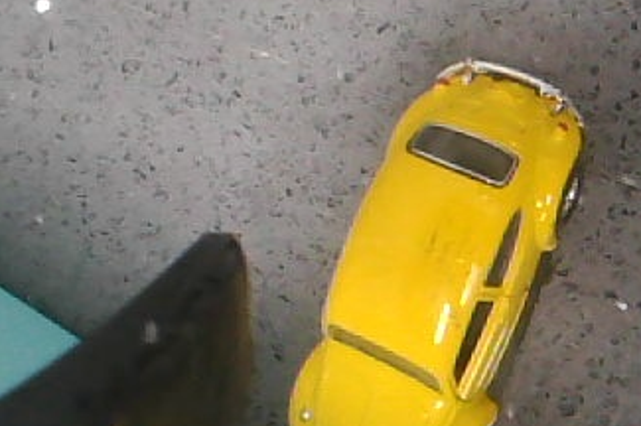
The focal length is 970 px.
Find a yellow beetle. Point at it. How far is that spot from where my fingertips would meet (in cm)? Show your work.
Where the fingertips would meet: at (438, 345), depth ≈ 11.6 cm
Yellow beetle: at (476, 182), depth ≈ 22.5 cm
Ahead = object depth - fingertip depth = 22.5 - 11.6 = 10.9 cm
Right of the fingertips ≈ 0.9 cm
Down from the fingertips ≈ -0.7 cm
Straight-line distance = sqrt(ahead^2 + right^2 + down^2) = sqrt(10.9^2 + 0.9^2 + (-0.7)^2) = 11.0 cm
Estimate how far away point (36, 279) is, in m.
0.298
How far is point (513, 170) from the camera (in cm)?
22.7
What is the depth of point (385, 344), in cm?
22.0
